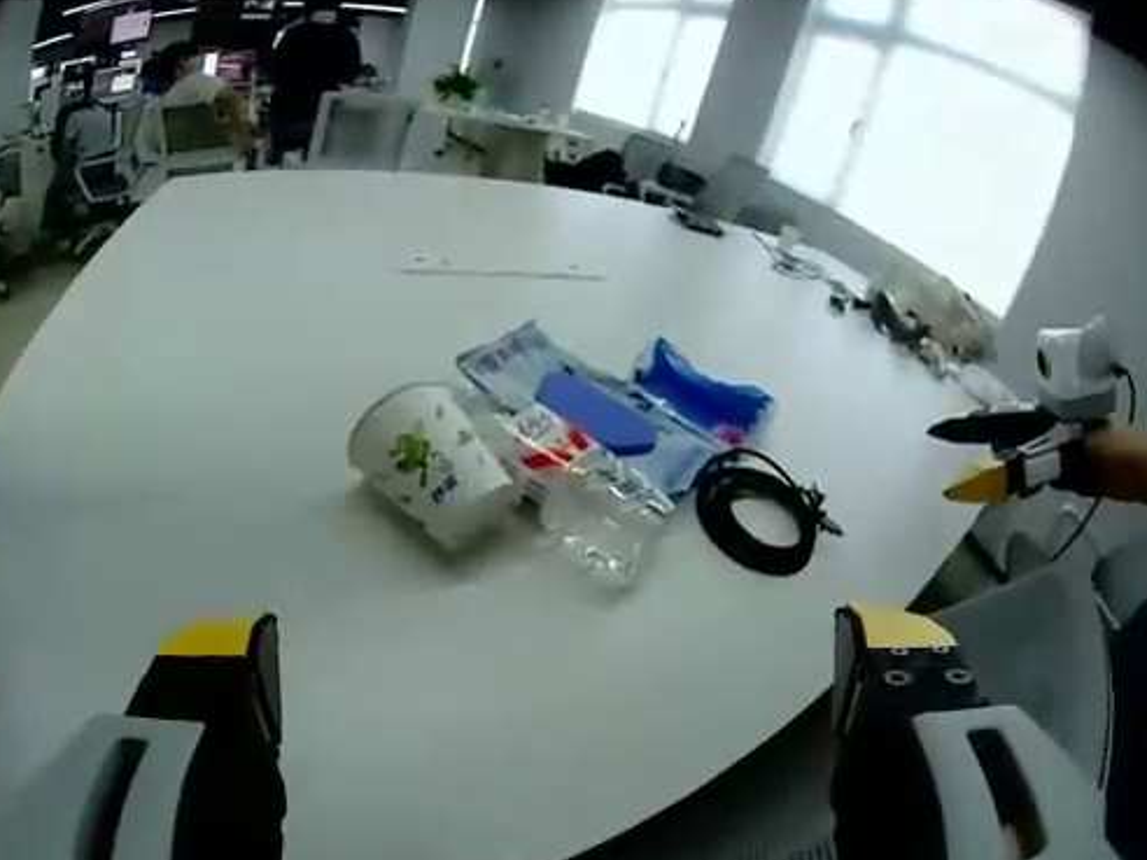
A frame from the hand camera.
Query: What would you say the width of the white paper cup at column 413, row 441 is? (in millimeters)
Result: 60 millimeters.
Query: Give an estimate of the overall length of the white paper cup at column 413, row 441. (in millimeters)
Result: 90 millimeters.
Query: What's the distance from my viewpoint to the white paper cup at column 413, row 441? (in millimeters)
Result: 258 millimeters.
